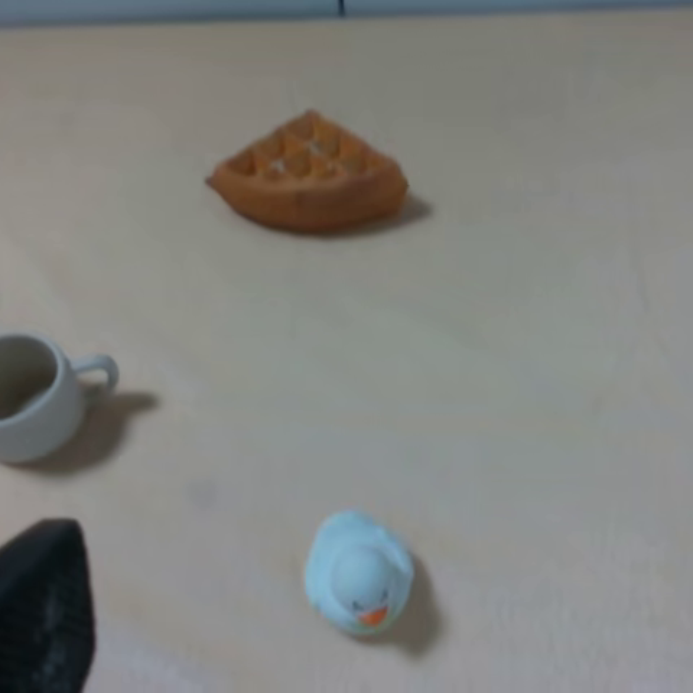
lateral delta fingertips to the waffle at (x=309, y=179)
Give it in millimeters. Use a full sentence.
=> The off-center distance of the waffle at (x=309, y=179) from the gripper centerline is 42 mm to the left.
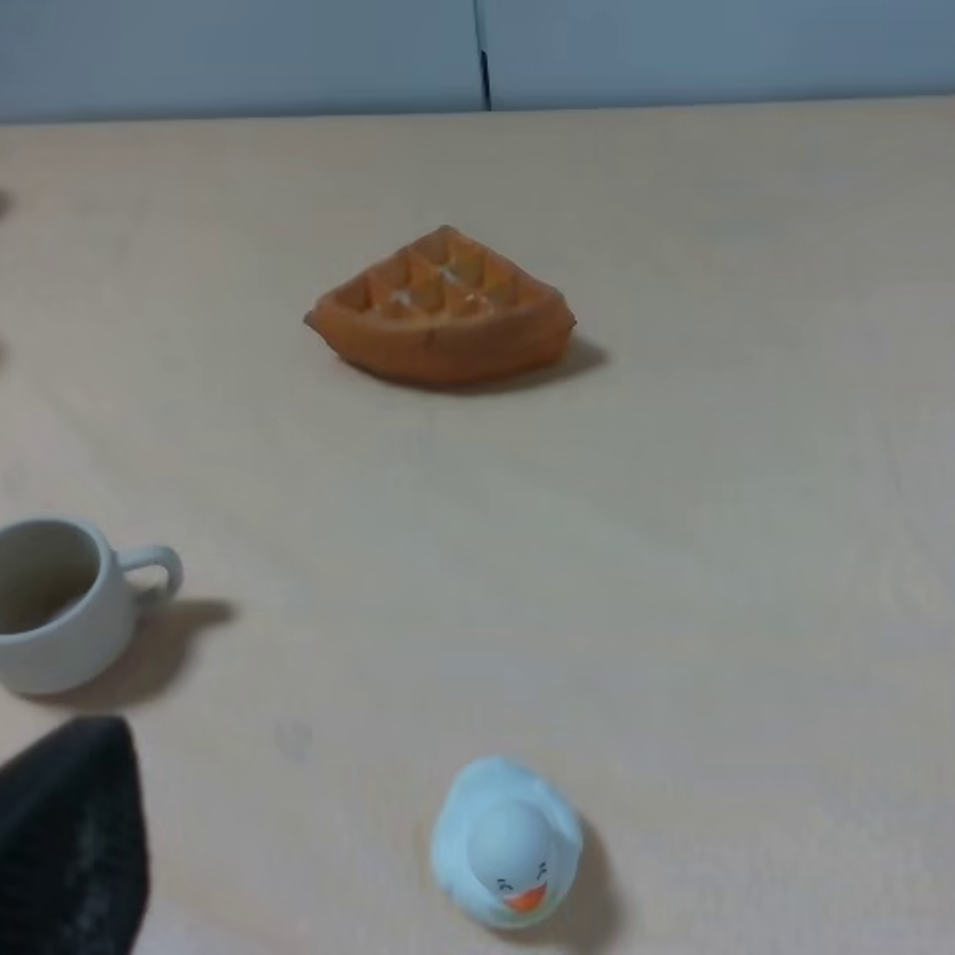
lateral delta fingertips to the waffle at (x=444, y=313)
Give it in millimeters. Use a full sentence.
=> The off-center distance of the waffle at (x=444, y=313) from the gripper centerline is 43 mm to the left.
